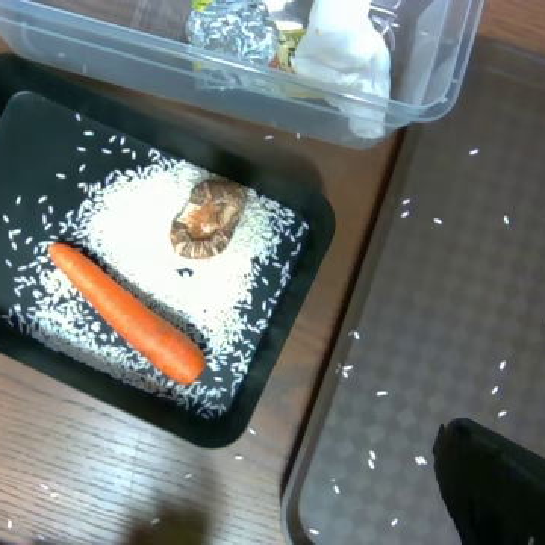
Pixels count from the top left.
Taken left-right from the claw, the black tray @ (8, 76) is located six inches to the left.
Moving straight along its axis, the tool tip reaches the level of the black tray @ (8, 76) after thirteen inches.
